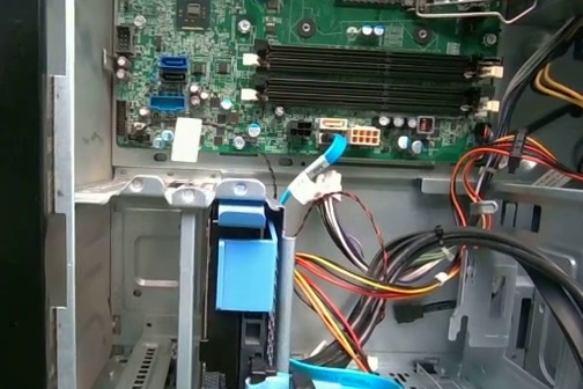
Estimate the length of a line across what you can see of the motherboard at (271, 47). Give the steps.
True span ~ 24.2 cm
Edge pixels: (115, 47), (495, 47)
Span in pixels = 495 - 115 = 380 px
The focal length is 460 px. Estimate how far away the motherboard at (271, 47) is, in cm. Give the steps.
Depth = focal length * true span / span in pixels = 460 * 24.2 / 380 = 29.3 cm
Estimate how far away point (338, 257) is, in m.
0.323
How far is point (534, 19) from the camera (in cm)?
28.7
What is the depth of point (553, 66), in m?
0.304
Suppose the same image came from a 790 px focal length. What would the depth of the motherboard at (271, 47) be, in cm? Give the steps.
Depth = focal length * true span / span in pixels = 790 * 24.2 / 380 = 50.3 cm
